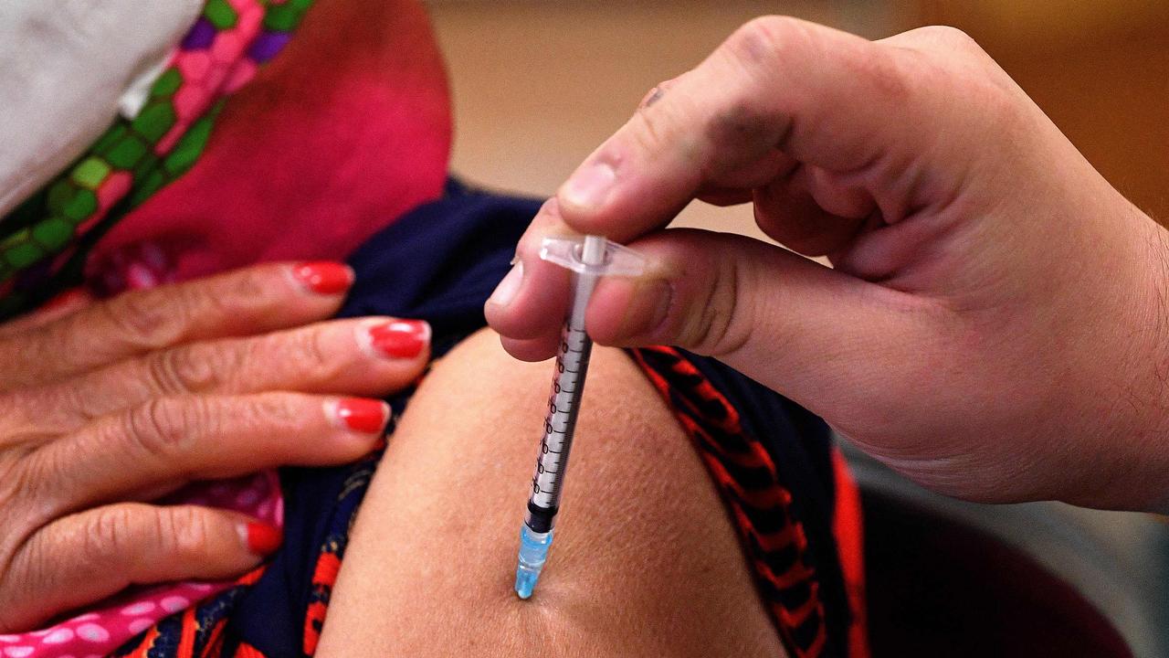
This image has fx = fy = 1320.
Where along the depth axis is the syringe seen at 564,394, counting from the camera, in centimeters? It's 31.5 cm away.
